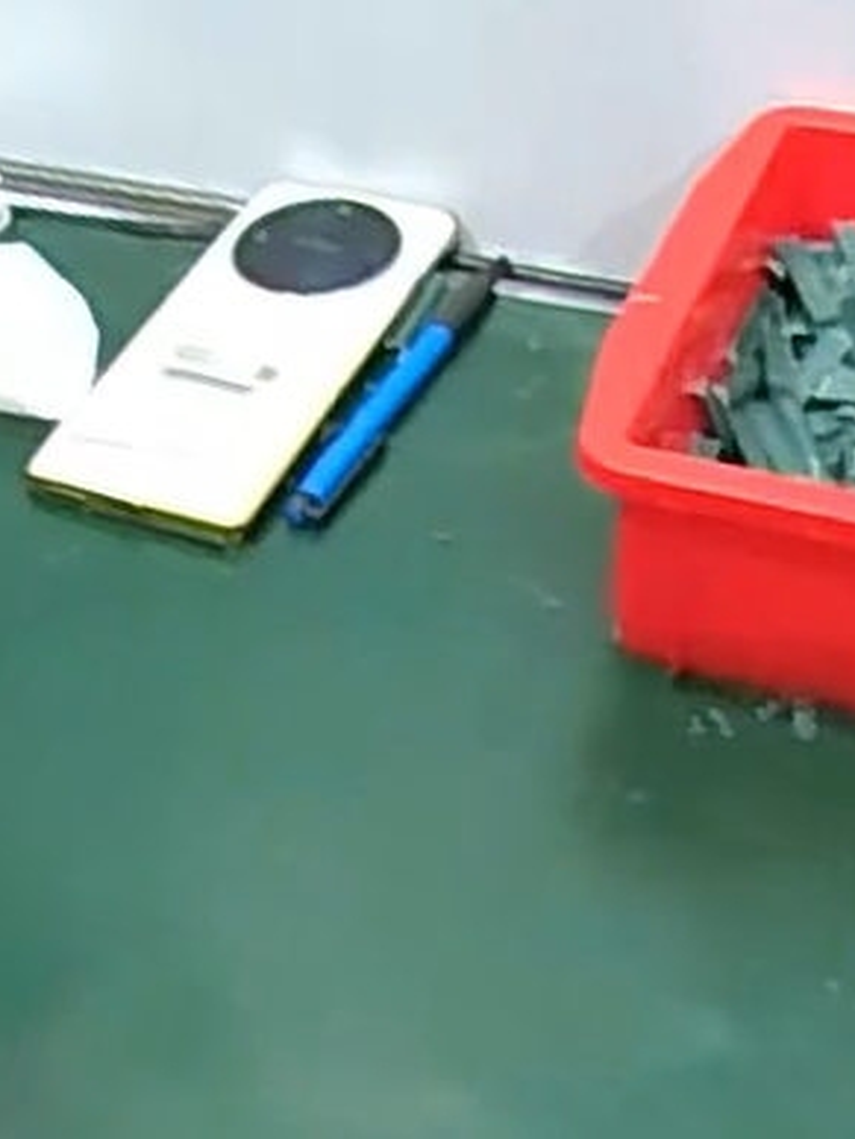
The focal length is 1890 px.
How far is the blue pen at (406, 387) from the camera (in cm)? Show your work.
Edge pixels: (498, 258), (290, 527)
Real size parallel to the image plane ≈ 10.5 cm
Apparent size = sqrt((498 - 290)^2 + (527 - 258)^2) = 340 px
Distance from the camera = focal length * real size / apparent size = 1890 * 10.5 / 340 = 58.4 cm
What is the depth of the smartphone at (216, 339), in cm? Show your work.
Edge pixels: (361, 191), (126, 512)
Real size parallel to the image plane ≈ 12.4 cm
Apparent size = sqrt((361 - 126)^2 + (512 - 191)^2) = 398 px
Distance from the camera = focal length * real size / apparent size = 1890 * 12.4 / 398 = 58.9 cm
